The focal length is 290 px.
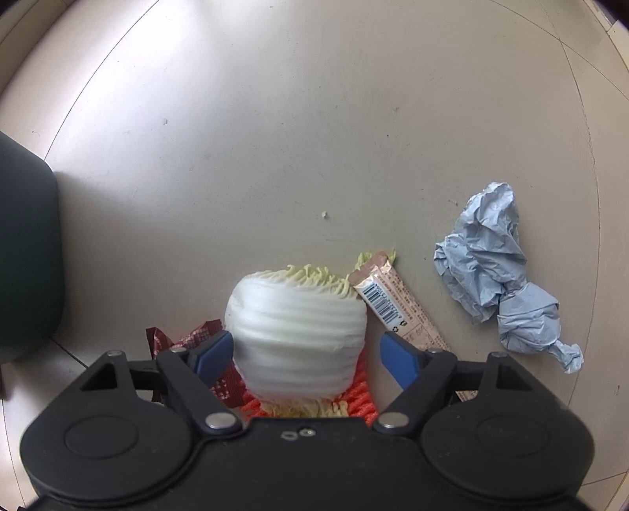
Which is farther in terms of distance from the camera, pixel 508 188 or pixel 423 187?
pixel 423 187

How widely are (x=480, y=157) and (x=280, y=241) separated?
0.555 ft

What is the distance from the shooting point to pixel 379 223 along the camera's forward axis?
19.0 cm

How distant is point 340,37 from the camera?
0.210 meters

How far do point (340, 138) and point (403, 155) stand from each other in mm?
47

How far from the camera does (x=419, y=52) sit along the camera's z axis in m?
0.206

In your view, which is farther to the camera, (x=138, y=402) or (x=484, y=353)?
(x=484, y=353)

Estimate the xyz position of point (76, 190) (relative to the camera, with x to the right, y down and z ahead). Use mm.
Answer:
(-224, -72, 204)

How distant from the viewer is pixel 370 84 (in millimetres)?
202

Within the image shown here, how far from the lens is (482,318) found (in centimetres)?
17.8

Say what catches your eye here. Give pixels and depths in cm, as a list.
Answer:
- dark red wrapper [188,337]: 17.7 cm
- crumpled pale blue paper [491,271]: 16.3 cm
- pink snack wrapper [397,302]: 18.1 cm
- orange-red knit slipper [362,400]: 17.5 cm

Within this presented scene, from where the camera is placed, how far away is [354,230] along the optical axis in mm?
190

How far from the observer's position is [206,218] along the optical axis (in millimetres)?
195

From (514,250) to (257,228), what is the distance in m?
0.166

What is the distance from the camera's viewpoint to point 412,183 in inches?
7.55

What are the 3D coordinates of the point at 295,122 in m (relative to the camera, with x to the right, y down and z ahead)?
(-0.012, -0.107, 0.200)

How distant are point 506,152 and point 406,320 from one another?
0.166 m

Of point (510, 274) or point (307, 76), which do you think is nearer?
point (510, 274)
